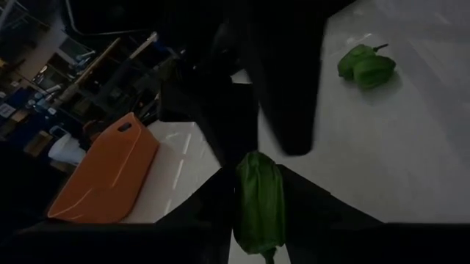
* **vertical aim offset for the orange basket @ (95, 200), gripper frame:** 16.0 cm down.
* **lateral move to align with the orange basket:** 22.3 cm to the left.
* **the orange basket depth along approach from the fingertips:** 20.2 cm.
